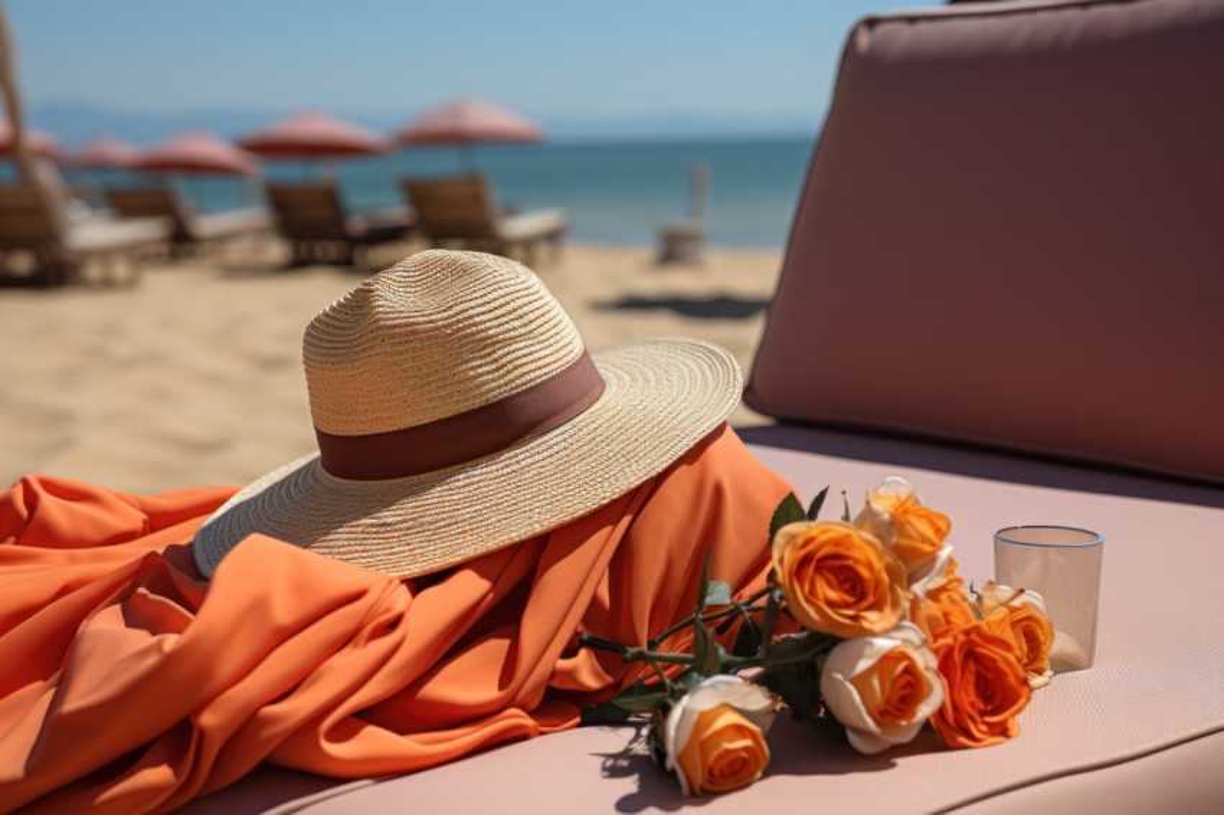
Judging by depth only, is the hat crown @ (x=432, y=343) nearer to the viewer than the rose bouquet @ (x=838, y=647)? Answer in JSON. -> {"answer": false}
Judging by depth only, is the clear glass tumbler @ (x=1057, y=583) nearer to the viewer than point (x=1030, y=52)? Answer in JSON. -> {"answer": true}
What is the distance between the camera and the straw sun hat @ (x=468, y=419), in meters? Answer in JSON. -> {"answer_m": 1.141}
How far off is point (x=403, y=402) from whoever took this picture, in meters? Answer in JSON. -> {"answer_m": 1.145}
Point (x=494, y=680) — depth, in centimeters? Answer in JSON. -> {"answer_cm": 105.3}
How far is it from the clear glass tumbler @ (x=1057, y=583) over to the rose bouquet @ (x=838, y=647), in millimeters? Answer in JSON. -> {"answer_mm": 195}
